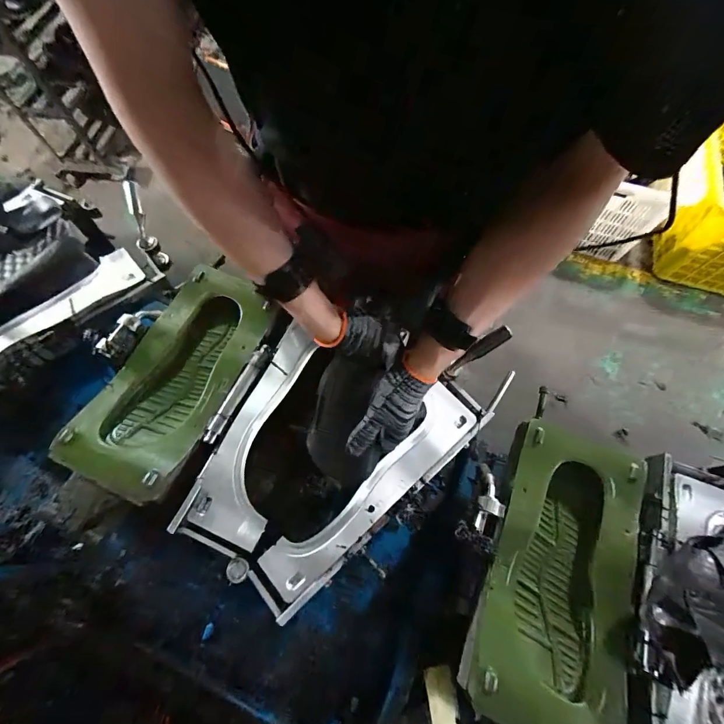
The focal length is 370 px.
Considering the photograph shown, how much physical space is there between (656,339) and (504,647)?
1.689 metres

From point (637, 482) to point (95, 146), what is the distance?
96.25 inches

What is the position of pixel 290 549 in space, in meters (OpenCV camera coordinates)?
(-0.093, 0.244, 0.486)

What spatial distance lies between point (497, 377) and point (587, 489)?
4.521 feet

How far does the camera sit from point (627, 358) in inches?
64.18

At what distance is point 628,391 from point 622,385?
3.2 cm

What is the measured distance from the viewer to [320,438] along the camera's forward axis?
0.524 metres

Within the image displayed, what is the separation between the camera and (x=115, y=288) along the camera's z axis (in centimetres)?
62.6

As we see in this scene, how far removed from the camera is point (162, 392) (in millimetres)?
587

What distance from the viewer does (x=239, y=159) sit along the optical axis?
38.1cm

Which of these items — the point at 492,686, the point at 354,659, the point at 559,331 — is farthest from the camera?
the point at 559,331

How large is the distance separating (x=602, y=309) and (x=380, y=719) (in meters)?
1.796

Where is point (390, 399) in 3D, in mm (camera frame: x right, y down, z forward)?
(35, 46, 464)

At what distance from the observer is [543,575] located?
20.54 inches

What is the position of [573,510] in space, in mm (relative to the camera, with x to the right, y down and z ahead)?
(306, 216, 544)

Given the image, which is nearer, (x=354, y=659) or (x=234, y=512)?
(x=234, y=512)

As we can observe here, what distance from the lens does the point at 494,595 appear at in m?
0.489

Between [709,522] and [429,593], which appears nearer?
[709,522]

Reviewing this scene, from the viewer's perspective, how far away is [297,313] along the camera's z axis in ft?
1.426

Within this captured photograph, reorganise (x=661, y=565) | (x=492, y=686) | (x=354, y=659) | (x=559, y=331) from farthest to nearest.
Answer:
(x=559, y=331) > (x=354, y=659) > (x=661, y=565) > (x=492, y=686)

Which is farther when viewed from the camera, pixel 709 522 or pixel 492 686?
pixel 709 522

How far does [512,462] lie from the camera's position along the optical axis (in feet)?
1.848

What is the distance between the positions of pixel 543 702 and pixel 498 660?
61 mm
